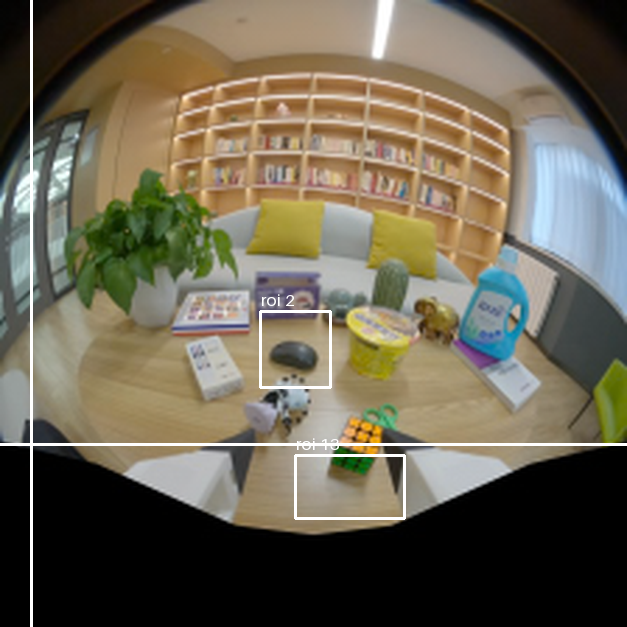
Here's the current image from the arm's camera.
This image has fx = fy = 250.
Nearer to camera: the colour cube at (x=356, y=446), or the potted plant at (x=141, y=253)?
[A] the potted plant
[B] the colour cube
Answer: B
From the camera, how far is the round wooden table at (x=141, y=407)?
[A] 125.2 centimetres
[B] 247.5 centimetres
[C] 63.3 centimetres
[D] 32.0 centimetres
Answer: D
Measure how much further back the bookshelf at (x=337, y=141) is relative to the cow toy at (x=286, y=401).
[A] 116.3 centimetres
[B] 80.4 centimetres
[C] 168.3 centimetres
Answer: C
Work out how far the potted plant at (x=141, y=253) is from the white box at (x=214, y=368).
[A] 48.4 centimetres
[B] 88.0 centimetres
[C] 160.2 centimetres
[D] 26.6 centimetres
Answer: D
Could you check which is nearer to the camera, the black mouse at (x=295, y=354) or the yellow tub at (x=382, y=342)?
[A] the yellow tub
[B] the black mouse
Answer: A
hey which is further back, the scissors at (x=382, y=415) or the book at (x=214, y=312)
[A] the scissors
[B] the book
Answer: B
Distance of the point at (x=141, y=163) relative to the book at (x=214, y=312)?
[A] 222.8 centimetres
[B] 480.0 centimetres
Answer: A
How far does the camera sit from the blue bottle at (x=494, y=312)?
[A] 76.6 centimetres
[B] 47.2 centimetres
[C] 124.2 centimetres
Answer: B
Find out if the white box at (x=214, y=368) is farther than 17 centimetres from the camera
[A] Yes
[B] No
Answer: A
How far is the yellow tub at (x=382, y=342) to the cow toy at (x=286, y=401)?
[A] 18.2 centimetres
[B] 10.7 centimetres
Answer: A
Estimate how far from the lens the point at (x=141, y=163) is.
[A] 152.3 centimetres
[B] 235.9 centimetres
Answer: A
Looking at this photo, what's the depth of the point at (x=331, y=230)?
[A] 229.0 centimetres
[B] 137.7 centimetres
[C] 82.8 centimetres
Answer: B
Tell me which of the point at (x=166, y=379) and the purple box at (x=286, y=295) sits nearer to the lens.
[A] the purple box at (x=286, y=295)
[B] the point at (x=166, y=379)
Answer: B
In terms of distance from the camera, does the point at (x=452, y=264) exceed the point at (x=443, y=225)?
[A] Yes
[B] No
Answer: B
